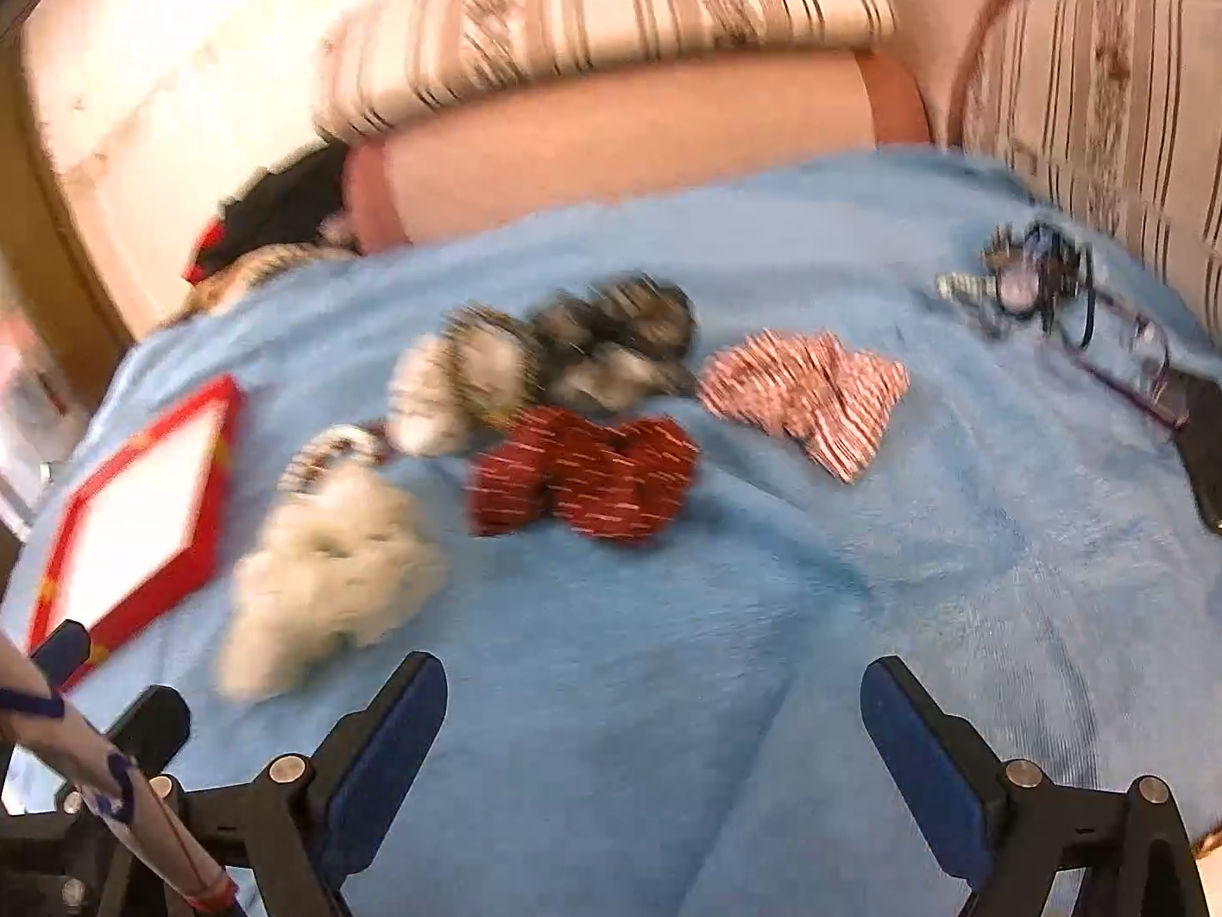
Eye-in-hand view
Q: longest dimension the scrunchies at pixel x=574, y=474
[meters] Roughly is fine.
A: 0.09 m
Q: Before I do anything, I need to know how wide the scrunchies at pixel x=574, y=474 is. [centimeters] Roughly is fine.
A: 5 cm
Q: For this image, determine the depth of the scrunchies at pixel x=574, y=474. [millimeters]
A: 199 mm
